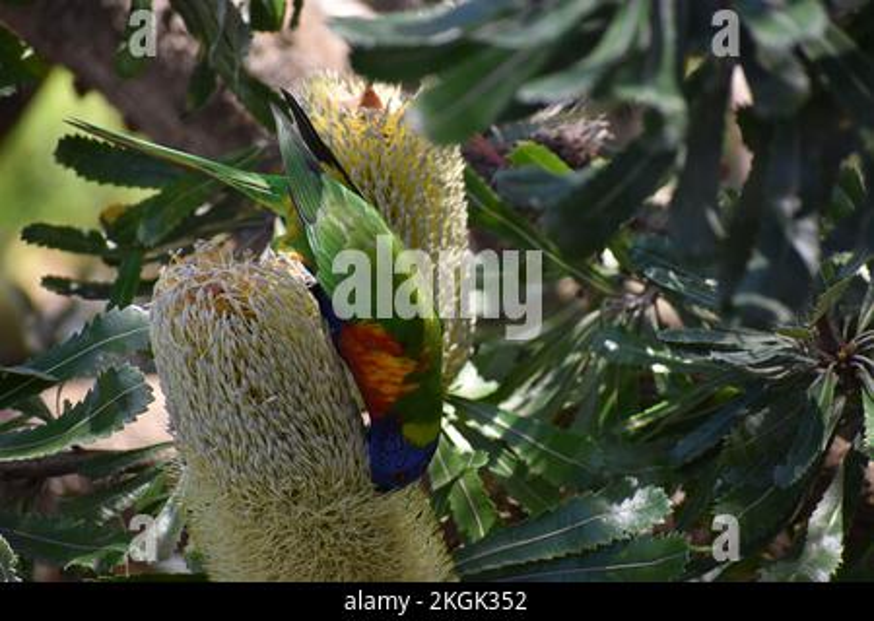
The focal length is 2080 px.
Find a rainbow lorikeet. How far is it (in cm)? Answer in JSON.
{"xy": [364, 338], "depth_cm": 93.7}
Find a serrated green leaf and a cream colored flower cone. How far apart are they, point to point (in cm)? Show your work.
Serrated green leaf: pixel (608, 563), depth ≈ 91.3 cm
Cream colored flower cone: pixel (276, 435), depth ≈ 87.2 cm
Offset across the image ≈ 15.4 cm
Depth offset = 91.3 − 87.2 = 4.1 cm
Distance = √(offset across the image² + depth offset²) = √(15.4² + 4.1²) = 15.9 cm
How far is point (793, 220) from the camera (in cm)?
73.1
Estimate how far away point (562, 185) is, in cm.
74.1
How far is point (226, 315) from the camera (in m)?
0.87
